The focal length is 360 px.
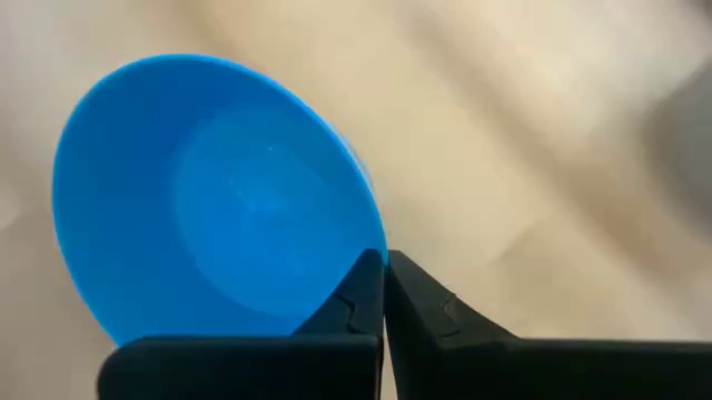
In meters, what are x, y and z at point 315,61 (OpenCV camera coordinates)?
(-0.025, -0.091, 0.233)

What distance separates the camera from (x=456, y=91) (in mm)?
244

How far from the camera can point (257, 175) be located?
142 mm

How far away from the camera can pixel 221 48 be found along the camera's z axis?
0.224 meters

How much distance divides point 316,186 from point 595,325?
0.184 metres

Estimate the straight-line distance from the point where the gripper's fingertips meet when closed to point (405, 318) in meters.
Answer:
0.034

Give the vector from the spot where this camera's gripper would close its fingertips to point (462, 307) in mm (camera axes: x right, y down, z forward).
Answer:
(11, 2, -39)

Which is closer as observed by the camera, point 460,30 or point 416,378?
point 416,378

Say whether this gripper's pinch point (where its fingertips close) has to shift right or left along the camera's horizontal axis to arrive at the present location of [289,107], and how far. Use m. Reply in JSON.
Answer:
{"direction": "left", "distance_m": 0.033}

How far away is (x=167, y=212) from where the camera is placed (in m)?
0.142

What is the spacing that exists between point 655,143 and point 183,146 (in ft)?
1.020

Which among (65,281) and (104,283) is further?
(65,281)

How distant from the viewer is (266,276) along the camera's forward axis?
145mm

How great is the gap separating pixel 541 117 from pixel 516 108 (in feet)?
0.061

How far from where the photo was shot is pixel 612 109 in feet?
0.865

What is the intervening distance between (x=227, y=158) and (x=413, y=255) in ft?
0.368

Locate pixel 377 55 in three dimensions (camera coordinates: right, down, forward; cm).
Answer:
(1.6, -9.9, 24.3)

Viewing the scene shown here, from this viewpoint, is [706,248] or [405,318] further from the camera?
[706,248]

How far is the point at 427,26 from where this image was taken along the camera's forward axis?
260mm

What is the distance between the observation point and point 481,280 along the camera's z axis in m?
0.202

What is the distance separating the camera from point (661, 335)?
21.0 cm

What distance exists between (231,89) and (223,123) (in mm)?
16

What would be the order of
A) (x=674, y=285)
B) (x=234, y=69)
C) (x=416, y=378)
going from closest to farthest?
1. (x=416, y=378)
2. (x=234, y=69)
3. (x=674, y=285)

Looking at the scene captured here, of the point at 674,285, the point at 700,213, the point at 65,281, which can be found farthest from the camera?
the point at 700,213

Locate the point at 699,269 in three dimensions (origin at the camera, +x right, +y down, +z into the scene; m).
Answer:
(0.222, 0.043, 0.230)

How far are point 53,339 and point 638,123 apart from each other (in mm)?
378

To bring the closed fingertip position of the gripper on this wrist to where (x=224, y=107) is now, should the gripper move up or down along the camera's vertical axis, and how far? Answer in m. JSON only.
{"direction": "up", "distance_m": 0.053}
